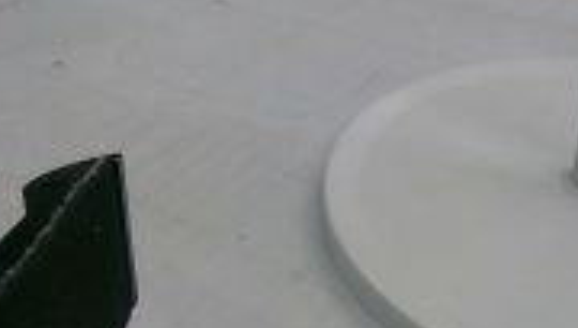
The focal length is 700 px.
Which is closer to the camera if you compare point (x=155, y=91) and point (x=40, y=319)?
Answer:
Point (x=40, y=319).
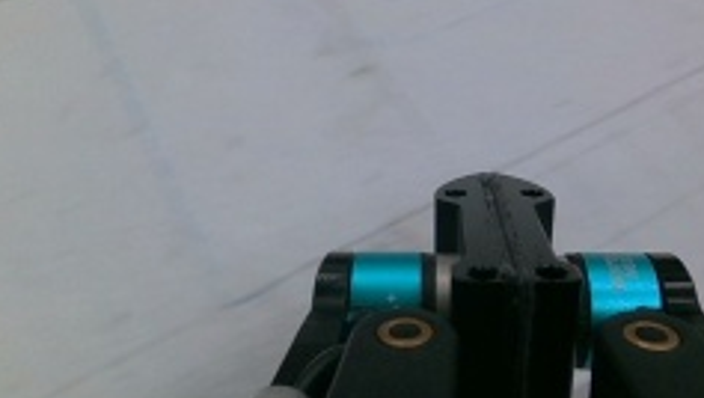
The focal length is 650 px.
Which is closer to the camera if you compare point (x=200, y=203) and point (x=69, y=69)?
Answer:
Point (x=200, y=203).
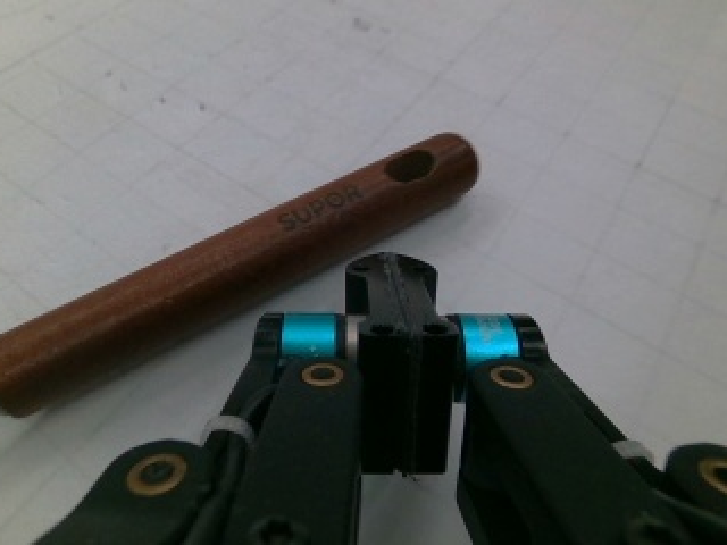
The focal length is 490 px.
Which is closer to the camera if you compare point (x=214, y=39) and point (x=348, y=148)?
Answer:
Point (x=348, y=148).
